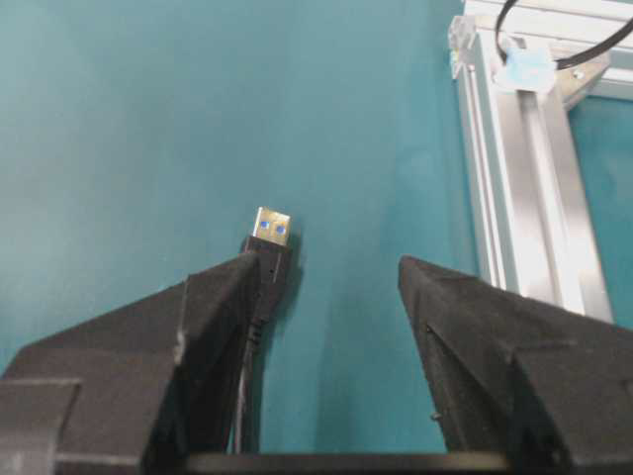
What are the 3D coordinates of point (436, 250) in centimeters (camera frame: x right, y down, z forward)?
(4.6, 0.2, 23.6)

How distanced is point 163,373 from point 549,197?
6.80 inches

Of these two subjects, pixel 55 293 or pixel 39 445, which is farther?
pixel 55 293

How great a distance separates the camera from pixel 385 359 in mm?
214

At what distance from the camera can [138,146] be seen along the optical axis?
239 mm

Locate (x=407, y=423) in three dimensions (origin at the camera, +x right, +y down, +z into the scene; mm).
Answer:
(30, 56, 204)

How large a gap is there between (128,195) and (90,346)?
14.8 cm

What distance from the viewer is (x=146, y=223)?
0.225 metres

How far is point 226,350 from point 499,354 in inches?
2.20

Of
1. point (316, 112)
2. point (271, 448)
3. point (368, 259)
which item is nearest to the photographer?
point (271, 448)

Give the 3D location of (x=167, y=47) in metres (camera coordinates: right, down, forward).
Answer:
(-0.060, -0.082, 0.264)

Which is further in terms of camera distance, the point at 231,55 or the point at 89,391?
the point at 231,55

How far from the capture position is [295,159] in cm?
24.7

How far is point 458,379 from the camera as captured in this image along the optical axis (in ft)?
0.405

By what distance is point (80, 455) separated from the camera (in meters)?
0.077

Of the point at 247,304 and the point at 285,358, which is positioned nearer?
the point at 247,304

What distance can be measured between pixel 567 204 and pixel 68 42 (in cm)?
20.0

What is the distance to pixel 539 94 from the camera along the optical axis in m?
0.240

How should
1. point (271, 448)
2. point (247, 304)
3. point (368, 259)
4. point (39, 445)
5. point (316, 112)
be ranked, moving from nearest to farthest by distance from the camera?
point (39, 445) < point (247, 304) < point (271, 448) < point (368, 259) < point (316, 112)

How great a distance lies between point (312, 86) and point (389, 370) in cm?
12.2

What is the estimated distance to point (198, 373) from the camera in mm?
105

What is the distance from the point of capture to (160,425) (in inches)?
3.32
